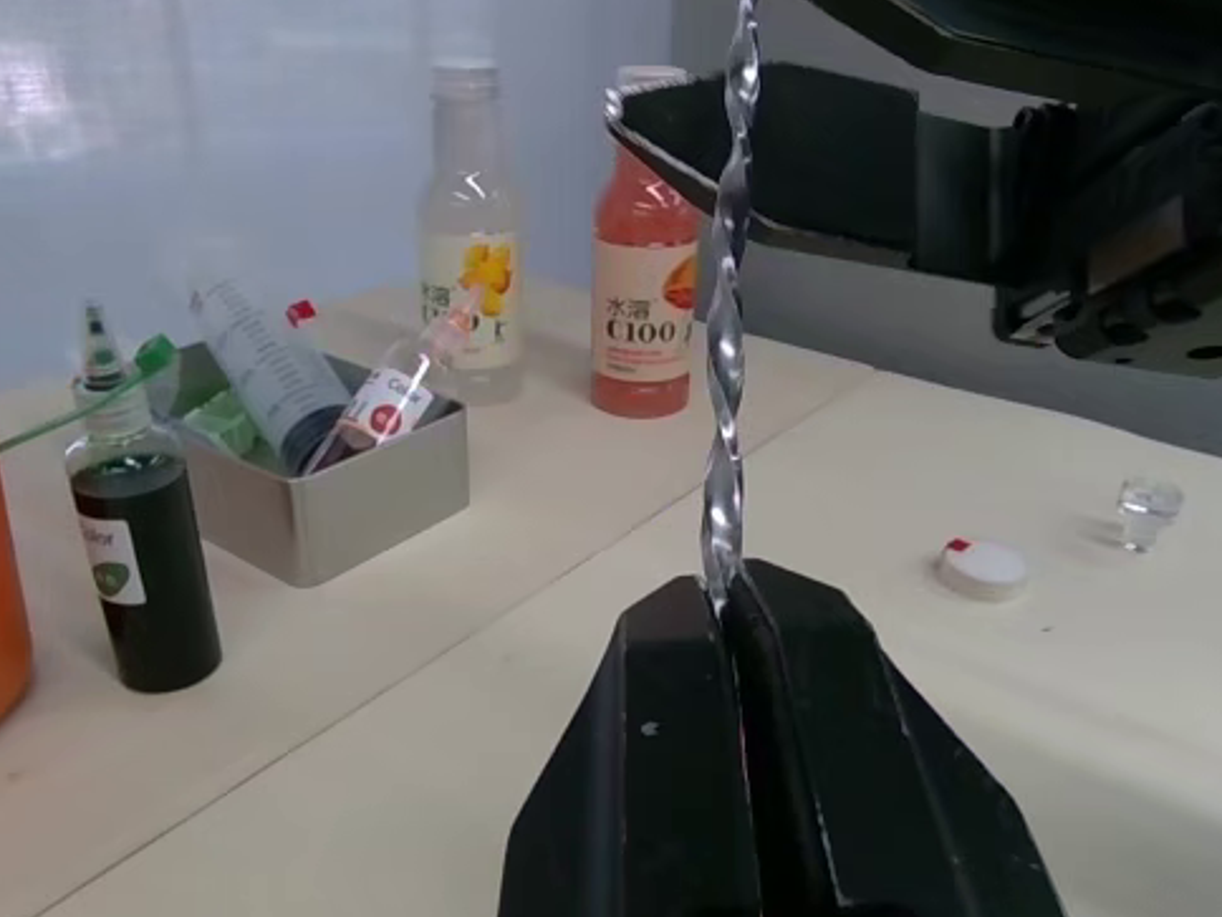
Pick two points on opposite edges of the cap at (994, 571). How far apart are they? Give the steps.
True size ≈ 3.9 cm
Edge pixels: (938, 566), (1026, 574)
Size in pixels = √((1026 - 938)² + (574 - 566)²) = 88 px
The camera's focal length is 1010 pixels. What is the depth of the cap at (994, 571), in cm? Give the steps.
Distance from the camera = focal length × true size / size in pixels = 1010 × 3.9 / 88 = 44.8 cm
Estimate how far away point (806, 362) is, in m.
0.710
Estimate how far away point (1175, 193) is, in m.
0.135
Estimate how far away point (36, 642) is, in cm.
39.9
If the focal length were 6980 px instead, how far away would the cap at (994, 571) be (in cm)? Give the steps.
Distance from the camera = focal length × true size / size in pixels = 6980 × 3.9 / 88 = 309.3 cm
